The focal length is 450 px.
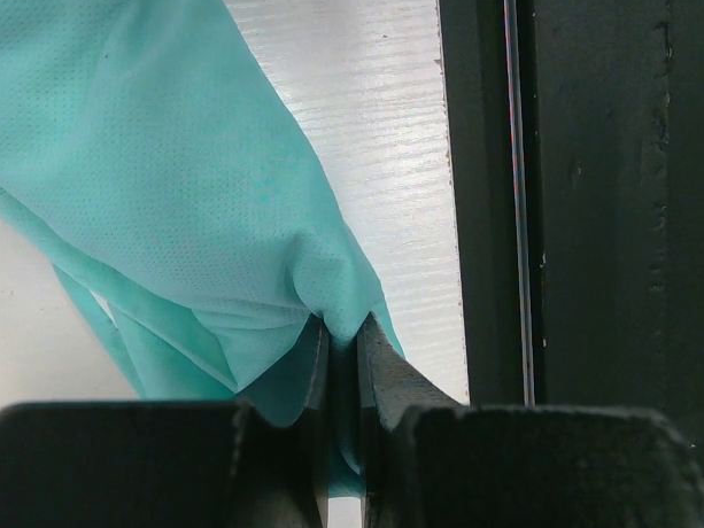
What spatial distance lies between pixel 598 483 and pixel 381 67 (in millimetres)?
174

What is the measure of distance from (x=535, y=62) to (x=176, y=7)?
142 mm

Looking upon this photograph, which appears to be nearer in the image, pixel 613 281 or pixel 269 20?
pixel 269 20

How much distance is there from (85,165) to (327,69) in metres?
0.096

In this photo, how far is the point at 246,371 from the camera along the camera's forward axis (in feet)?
0.550

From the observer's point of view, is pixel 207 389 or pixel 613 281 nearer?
pixel 207 389

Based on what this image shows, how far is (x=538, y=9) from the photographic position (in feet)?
0.607

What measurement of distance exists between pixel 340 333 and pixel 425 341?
0.087m

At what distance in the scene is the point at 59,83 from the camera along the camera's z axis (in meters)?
0.113

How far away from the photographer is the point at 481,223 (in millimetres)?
196

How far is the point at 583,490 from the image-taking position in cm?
2.9

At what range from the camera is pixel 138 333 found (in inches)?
6.55

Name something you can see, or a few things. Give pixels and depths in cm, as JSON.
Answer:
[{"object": "t-shirt", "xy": [164, 160], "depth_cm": 12.0}]

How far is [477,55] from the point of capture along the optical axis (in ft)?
0.606

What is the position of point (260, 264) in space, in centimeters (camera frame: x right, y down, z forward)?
(-2.6, 0.0, 12.7)

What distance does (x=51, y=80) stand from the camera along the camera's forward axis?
11.3cm

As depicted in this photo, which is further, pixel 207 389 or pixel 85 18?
pixel 207 389

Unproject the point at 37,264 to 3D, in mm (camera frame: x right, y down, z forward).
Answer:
(-116, 0, 164)
